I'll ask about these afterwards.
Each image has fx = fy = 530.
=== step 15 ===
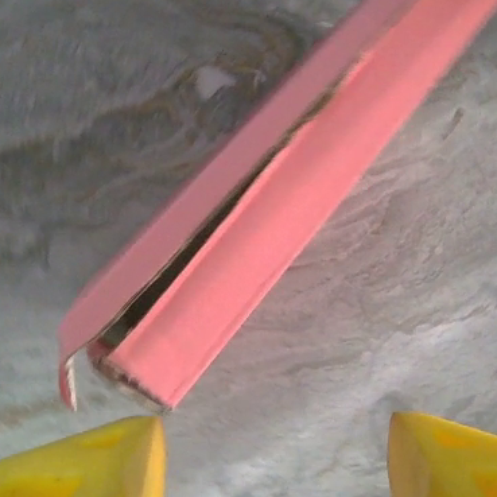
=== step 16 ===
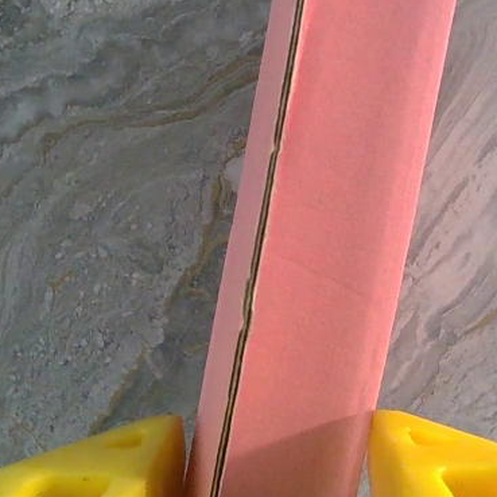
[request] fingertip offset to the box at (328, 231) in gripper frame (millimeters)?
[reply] Right: 8 millimetres, up: 39 millimetres and forward: 4 millimetres.
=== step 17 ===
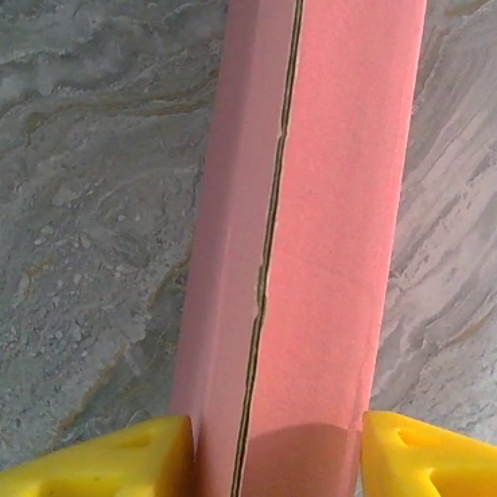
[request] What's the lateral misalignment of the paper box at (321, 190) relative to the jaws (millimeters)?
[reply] Right: 7 millimetres.
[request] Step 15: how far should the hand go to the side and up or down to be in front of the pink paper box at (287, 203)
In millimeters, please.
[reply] Right: 4 millimetres and up: 19 millimetres.
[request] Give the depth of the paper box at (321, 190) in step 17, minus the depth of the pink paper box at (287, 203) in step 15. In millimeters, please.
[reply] -66 millimetres.
